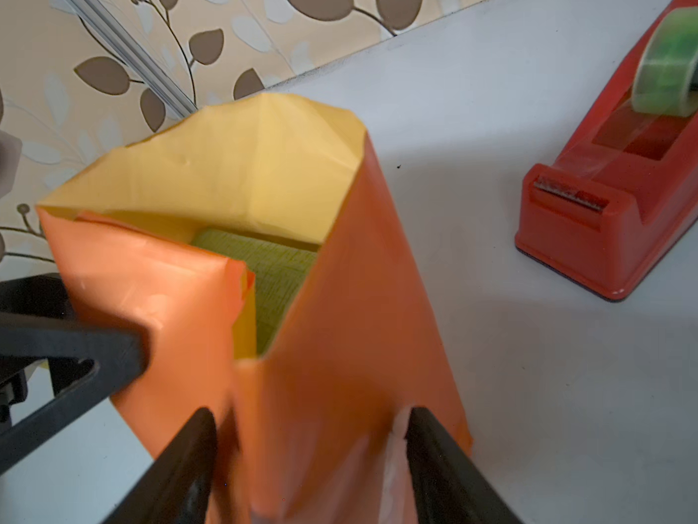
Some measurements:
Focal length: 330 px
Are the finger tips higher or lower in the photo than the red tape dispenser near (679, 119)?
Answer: lower
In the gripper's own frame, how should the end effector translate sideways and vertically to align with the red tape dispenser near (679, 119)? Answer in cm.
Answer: 18 cm right, then 6 cm up
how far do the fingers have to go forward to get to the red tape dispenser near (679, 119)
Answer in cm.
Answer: 10 cm
